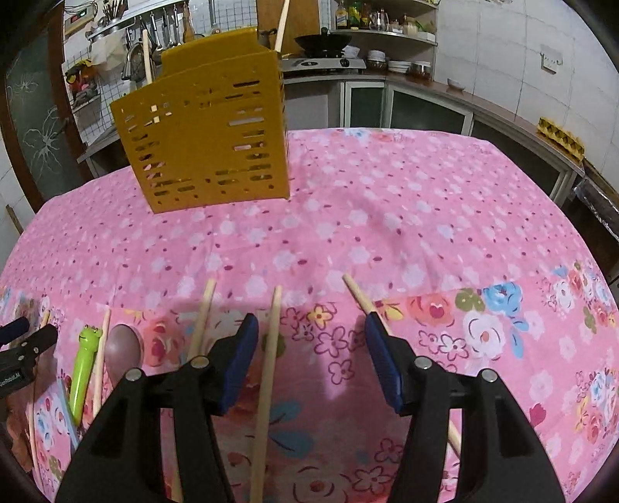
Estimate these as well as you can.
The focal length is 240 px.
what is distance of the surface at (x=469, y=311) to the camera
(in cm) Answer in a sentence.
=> I'd say 12.6 centimeters.
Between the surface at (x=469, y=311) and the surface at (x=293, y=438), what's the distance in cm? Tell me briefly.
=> About 12.8 centimeters.
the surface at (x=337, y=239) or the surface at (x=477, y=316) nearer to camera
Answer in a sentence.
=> The closer one is the surface at (x=477, y=316).
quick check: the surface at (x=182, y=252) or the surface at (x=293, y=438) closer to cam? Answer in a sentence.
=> That would be the surface at (x=293, y=438).
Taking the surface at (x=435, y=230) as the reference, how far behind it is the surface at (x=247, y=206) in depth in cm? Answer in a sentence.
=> The surface at (x=247, y=206) sits 2.9 centimeters further back.
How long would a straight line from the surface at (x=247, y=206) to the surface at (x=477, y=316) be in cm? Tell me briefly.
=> About 20.1 centimeters.
